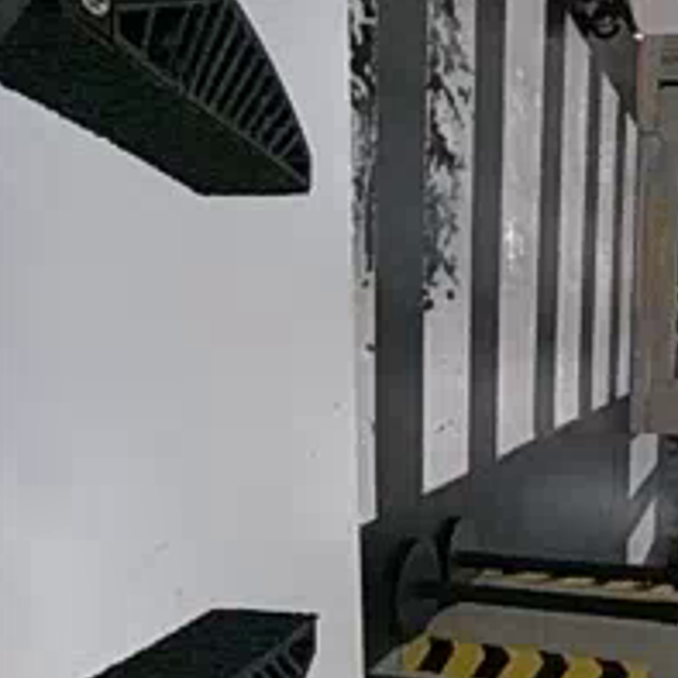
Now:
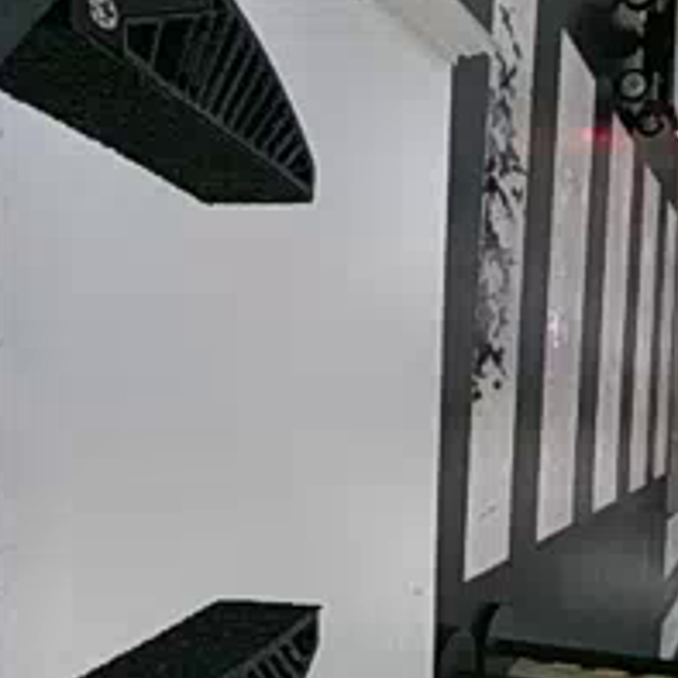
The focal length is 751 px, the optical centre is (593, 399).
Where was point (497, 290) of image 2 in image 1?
[446, 196]
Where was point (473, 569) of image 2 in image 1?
[431, 482]
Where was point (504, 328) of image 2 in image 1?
[455, 236]
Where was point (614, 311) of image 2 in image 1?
[572, 224]
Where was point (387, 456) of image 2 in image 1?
[289, 290]
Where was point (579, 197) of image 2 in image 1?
[532, 102]
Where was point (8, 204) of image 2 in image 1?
out of view
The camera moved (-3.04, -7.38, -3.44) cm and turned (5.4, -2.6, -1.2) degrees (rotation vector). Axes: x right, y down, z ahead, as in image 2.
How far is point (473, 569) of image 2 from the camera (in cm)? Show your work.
Match in image 1: (431, 482)
Lens distortion: small
Corrected for the turn = (431, 482) rotated by (-5.4, 2.6, 1.2) degrees = (462, 550)
Shift in y = 550 - 569 = -19 px
Pixels from centre = 550 - 399 = 151 px
Depth = (focal length * move down - pixels from centre * move ahead) / shift = (751 * (-7.38) - 151 * (-3.44)) / (-19) = (-5542.38 - (-519.44)) / (-19) = -5022.94 / (-19) = 264.4 cm
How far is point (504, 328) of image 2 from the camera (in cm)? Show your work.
Match in image 1: (455, 236)
Lens distortion: small
Corrected for the turn = (455, 236) rotated by (-5.4, 2.6, 1.2) degrees = (495, 307)
Shift in y = 307 - 328 = -21 px
Pixels from centre = 307 - 399 = -92 px
Depth = (focal length * move down - pixels from centre * move ahead) / shift = (751 * (-7.38) - (-92) * (-3.44)) / (-21) = (-5542.38 - 316.48) / (-21) = -5858.86 / (-21) = 279.0 cm
